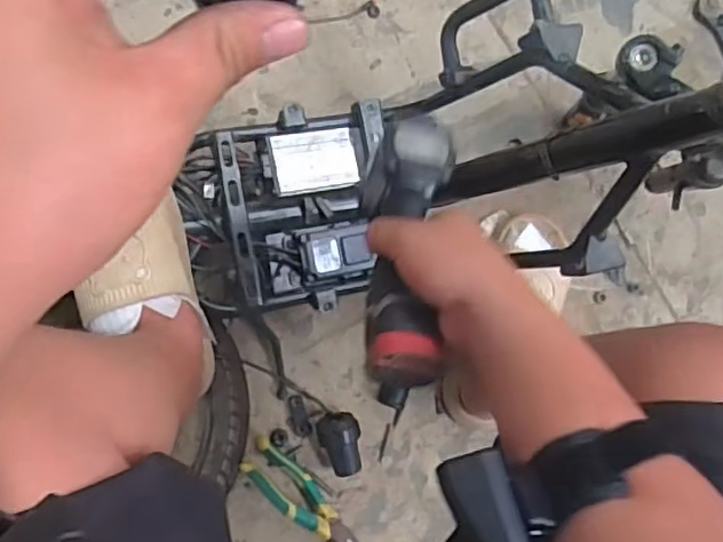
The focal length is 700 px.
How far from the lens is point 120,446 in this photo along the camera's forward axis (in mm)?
361

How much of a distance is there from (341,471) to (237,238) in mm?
311

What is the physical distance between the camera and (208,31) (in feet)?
0.64

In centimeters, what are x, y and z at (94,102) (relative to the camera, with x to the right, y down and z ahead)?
(-6.6, -4.2, 16.7)

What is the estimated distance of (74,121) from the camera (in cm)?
16.7

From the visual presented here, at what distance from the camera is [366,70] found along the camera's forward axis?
94.3 cm

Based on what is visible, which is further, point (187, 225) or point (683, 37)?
point (683, 37)

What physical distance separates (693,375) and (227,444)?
52.9cm

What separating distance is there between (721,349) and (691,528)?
131 millimetres

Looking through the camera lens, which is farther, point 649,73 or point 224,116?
point 224,116

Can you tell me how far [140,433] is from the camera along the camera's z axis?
0.40 metres

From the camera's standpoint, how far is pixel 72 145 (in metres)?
0.17

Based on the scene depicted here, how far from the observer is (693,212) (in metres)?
1.02

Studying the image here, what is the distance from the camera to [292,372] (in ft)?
2.89

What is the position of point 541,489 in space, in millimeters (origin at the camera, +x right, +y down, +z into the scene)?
(89, 110, 361)

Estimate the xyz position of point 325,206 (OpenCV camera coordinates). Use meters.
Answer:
(-0.045, -0.077, 0.821)

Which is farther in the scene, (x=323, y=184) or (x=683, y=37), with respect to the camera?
(x=683, y=37)

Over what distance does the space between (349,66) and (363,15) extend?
75 millimetres

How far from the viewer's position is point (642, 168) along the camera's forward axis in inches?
23.70

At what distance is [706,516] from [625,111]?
0.35 metres

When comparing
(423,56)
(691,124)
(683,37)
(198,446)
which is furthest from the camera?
(683,37)

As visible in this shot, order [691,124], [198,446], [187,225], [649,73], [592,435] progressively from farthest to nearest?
1. [198,446]
2. [187,225]
3. [649,73]
4. [691,124]
5. [592,435]

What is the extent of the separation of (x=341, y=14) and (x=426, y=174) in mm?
526
